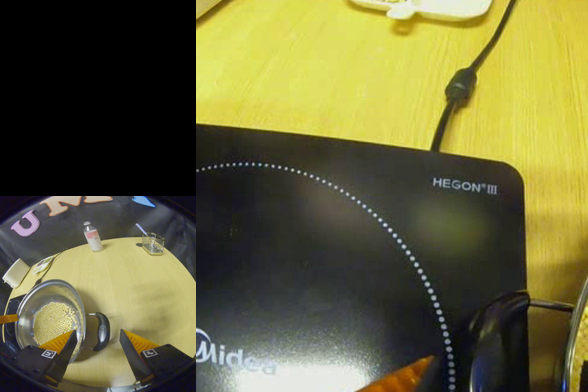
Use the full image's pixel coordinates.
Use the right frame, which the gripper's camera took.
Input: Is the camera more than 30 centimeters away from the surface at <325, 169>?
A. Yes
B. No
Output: B. No
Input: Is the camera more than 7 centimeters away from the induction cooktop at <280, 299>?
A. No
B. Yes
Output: B. Yes
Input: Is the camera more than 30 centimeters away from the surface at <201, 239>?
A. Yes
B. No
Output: B. No
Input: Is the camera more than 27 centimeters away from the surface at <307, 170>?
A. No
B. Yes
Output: A. No
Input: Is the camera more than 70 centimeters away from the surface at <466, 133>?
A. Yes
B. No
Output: B. No
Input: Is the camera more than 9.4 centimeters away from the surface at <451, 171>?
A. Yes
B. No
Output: A. Yes
